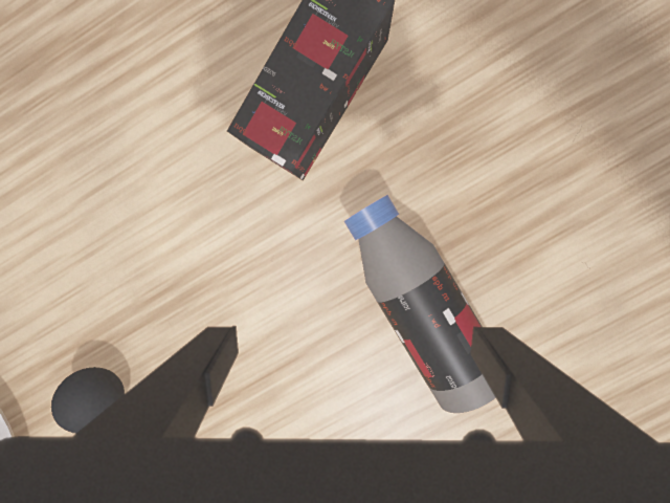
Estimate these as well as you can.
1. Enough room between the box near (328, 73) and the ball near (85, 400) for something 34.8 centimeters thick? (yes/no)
no
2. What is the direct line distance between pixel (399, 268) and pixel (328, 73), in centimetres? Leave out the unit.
10.8
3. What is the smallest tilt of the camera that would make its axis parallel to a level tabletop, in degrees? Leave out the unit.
85
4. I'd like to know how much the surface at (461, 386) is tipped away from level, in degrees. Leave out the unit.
16
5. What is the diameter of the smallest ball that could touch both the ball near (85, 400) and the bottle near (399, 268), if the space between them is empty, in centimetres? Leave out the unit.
17.2
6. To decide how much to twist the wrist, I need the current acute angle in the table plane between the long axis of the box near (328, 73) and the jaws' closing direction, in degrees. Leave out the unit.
58
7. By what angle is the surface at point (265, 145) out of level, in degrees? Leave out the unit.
0
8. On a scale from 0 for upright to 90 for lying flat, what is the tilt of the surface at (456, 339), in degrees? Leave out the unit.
77
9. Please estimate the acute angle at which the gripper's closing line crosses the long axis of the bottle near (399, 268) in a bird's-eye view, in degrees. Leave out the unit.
59
